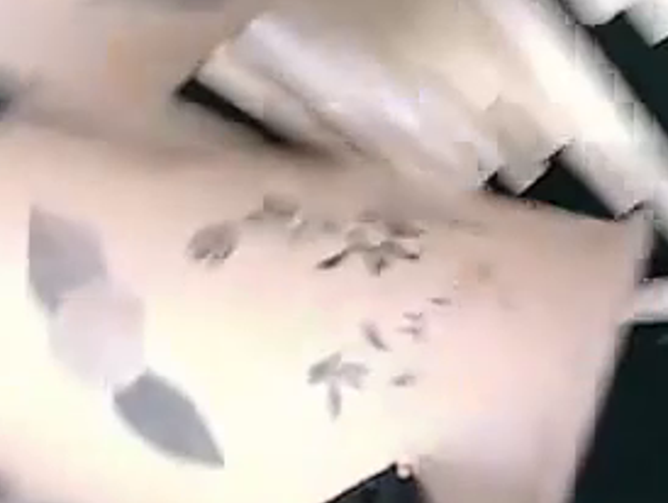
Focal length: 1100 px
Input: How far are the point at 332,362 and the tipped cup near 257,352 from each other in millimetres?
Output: Straight line: 11 millimeters.
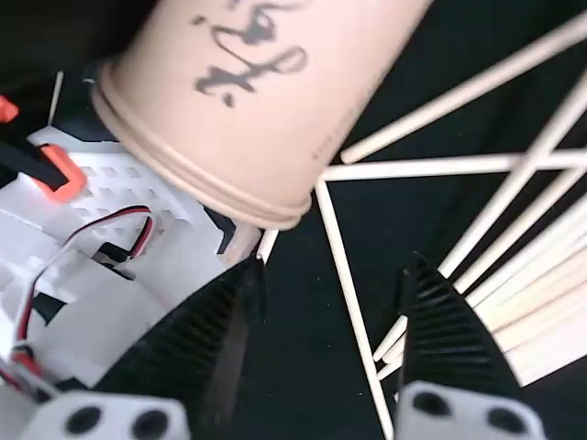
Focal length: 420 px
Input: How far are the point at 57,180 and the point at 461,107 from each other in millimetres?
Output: Straight line: 156 millimeters.
